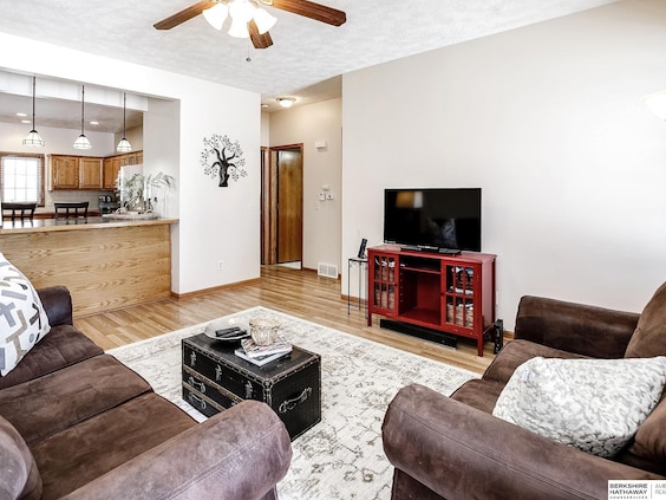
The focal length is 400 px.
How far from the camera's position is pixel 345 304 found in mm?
4691

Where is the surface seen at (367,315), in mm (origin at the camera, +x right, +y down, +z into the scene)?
(338, 639, 3945)

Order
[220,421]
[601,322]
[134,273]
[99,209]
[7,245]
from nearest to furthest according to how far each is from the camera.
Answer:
[220,421] < [601,322] < [7,245] < [134,273] < [99,209]

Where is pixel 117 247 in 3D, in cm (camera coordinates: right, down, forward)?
(-240, -3, 432)

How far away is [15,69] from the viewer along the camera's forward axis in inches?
134

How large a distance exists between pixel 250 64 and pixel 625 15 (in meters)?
3.26

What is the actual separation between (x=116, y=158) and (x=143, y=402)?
7.75 m

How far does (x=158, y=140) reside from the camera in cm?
499

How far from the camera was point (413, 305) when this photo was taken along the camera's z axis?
393 cm

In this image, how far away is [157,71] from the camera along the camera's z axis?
14.2 feet

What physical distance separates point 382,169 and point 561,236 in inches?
72.7

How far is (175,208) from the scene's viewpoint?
15.6 feet

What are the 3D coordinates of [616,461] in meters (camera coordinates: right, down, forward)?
(0.71, 0.53, 1.03)

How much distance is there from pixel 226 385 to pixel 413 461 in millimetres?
1230

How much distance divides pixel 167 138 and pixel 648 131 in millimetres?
4708

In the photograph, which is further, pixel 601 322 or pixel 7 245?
pixel 7 245

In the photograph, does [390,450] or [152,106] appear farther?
[152,106]

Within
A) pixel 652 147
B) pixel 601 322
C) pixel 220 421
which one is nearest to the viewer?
pixel 220 421

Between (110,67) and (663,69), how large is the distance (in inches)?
185

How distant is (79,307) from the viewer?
4.03m

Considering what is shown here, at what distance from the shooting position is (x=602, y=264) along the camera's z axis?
3130 mm

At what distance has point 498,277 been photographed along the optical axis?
3646 mm
